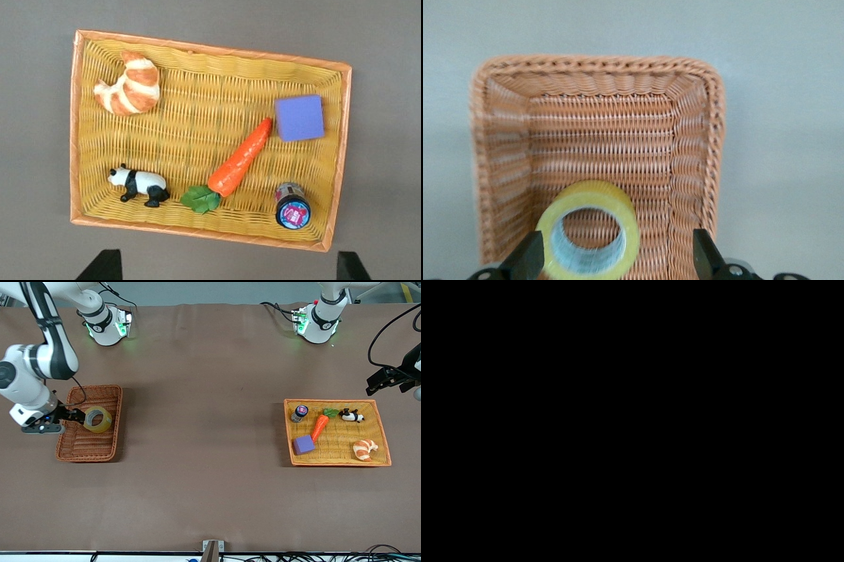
In the wrist camera image, does the gripper need to move up or down to point straight at the tray located at 193,113? up
How far do the fingertips need to slide left or right to match up with the tray located at 193,113 in cm? Leave out the unit. Count right as positive. -8.3
How deep is the tray located at 193,113 relative to the fingertips, in the gripper's pointing direction in cm? Leave out the unit. 42.5
